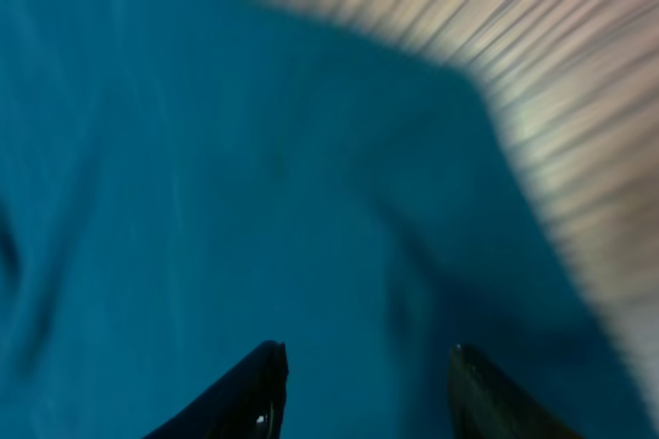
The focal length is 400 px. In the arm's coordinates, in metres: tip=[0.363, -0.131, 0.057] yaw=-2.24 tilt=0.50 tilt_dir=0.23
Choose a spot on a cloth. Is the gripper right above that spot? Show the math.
Cloth: at (248, 188)
Spot straight below the gripper: (429, 290)
Error right in the picture: about -0.086 m
Error up in the picture: about 0.038 m
Picture right, in the arm's axes = (cos(yaw), sin(yaw)) = (cos(-2.24), sin(-2.24)) = (-0.620, -0.784)
Picture up, in the arm's axes = (-sin(yaw), cos(yaw)) = (0.784, -0.620)
Move = error right * picture right + error up * picture up = -0.086 * (-0.620, -0.784) + 0.038 * (0.784, -0.620) = (0.083, 0.044) m
New position = tip + move = (0.363, -0.131) + (0.083, 0.044) = (0.446, -0.087) m
Length of the move = sqrt(0.083^2 + 0.044^2) = 0.094 m
Lined up (within 0.02 m)? 0.094 >= 0.02, so no
